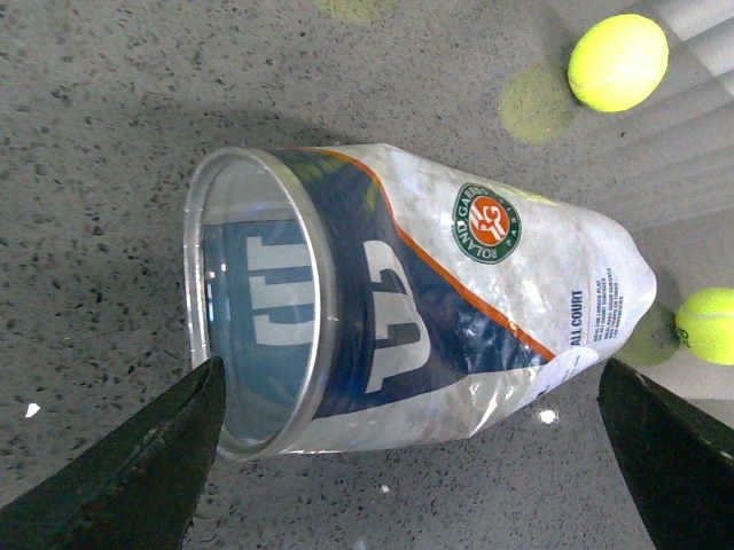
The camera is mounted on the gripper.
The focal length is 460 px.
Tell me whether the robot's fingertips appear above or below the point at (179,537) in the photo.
above
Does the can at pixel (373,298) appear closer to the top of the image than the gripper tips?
yes
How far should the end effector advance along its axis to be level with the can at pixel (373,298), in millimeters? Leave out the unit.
19
